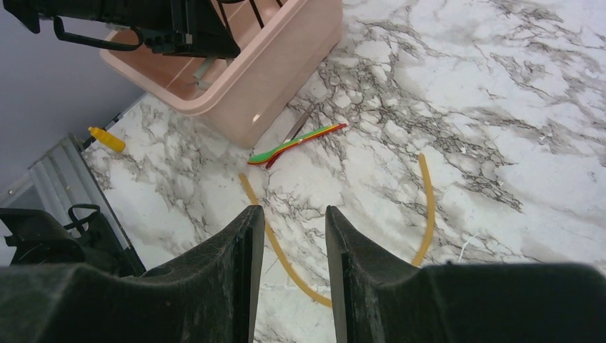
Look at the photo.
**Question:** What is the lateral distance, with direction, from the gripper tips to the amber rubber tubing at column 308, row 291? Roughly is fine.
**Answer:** Right by 1 cm

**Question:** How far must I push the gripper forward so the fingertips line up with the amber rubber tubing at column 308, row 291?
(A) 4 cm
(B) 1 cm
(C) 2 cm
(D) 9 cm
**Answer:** A

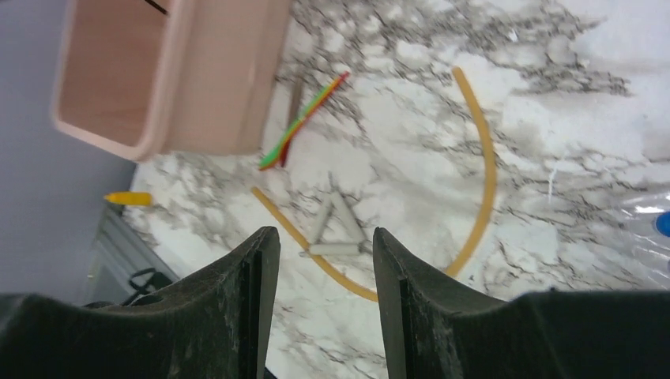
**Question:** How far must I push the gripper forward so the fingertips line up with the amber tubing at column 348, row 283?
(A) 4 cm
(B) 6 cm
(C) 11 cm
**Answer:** B

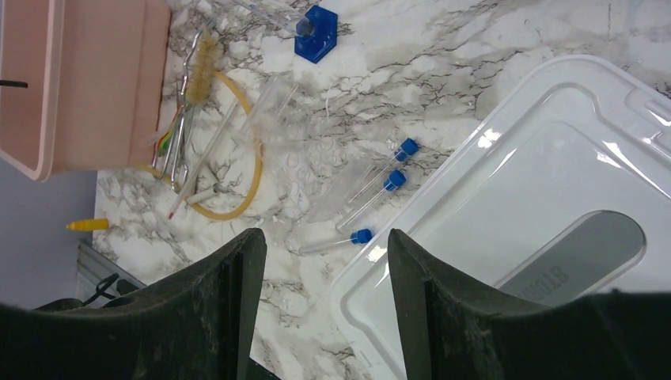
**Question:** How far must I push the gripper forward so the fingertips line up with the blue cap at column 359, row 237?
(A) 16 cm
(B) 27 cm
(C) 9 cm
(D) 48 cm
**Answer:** C

